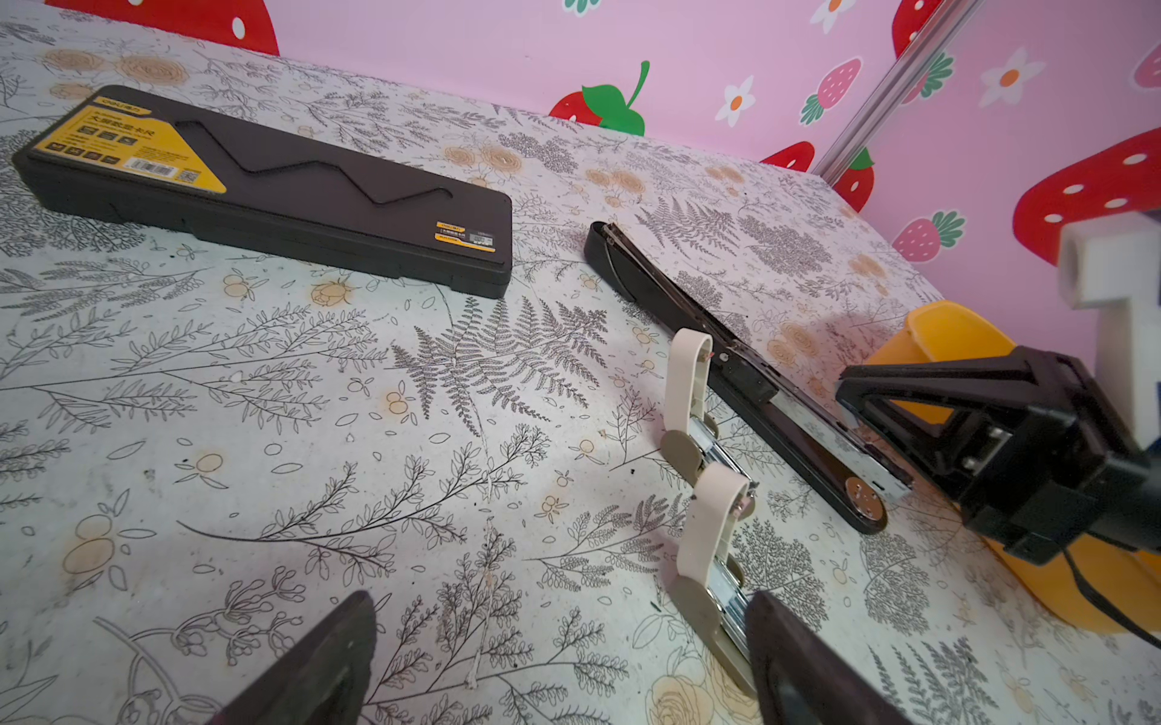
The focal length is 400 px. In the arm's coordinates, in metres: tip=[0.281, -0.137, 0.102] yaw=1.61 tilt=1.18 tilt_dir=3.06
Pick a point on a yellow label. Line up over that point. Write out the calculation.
Yellow label: at (106, 101)
Spot straight below the gripper: (492, 669)
Error right in the image ≈ -0.256 m
Error up in the image ≈ 0.247 m
Image right, in the arm's axes = (cos(yaw), sin(yaw)) = (cos(1.61), sin(1.61)) = (-0.039, 0.999)
Image up, in the arm's axes = (-sin(yaw), cos(yaw)) = (-0.999, -0.039)
Move = error right × image right + error up × image up = -0.256 × (-0.039, 0.999) + 0.247 × (-0.999, -0.039) = (-0.237, -0.265) m
Goal = tip + move = (0.281, -0.137) + (-0.237, -0.265) = (0.044, -0.402) m
Distance to move = √((-0.237)² + (-0.265)²) = 0.356 m
Lined up before moving (within 0.02 m)? 0.356 ≥ 0.02, so no
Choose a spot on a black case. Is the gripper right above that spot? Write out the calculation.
Black case: at (320, 202)
Spot straight below the gripper: (492, 669)
Error right in the image ≈ -0.133 m
Error up in the image ≈ 0.214 m
Image right, in the arm's axes = (cos(yaw), sin(yaw)) = (cos(1.61), sin(1.61)) = (-0.039, 0.999)
Image up, in the arm's axes = (-sin(yaw), cos(yaw)) = (-0.999, -0.039)
Move = error right × image right + error up × image up = -0.133 × (-0.039, 0.999) + 0.214 × (-0.999, -0.039) = (-0.209, -0.141) m
Goal = tip + move = (0.281, -0.137) + (-0.209, -0.141) = (0.072, -0.278) m
Distance to move = √((-0.209)² + (-0.141)²) = 0.252 m
Lined up (within 0.02 m)? 0.252 ≥ 0.02, so no
